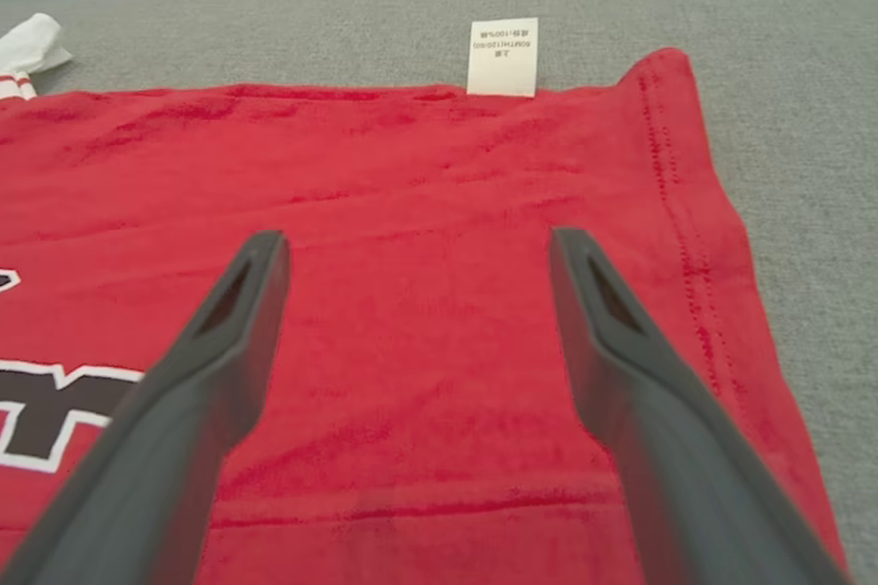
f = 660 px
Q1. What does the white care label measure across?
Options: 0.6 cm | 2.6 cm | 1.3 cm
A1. 2.6 cm

